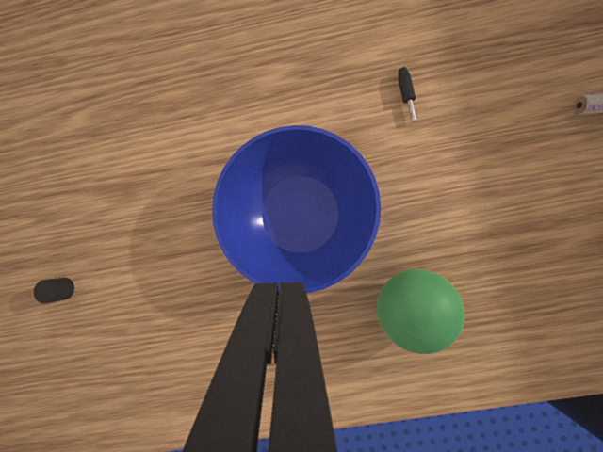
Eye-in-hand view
distance from camera to the cap located at (54,290)? Answer in a sentence.
It's roughly 257 millimetres from the lens.
For this image, determine the depth of the bowl located at (296,208). Tell me briefly.
258 millimetres, roughly.
The ball located at (420,311) or the plug located at (407,90), which one's closer? Tell me briefly.
the ball
quick q: the point at (40,54) under 100 millimetres from the cam? Write 1 for yes and 0 for no.
0
Tell me if the point at (274,27) is farther away than the point at (238,345). Write 1 for yes and 0 for no.
1
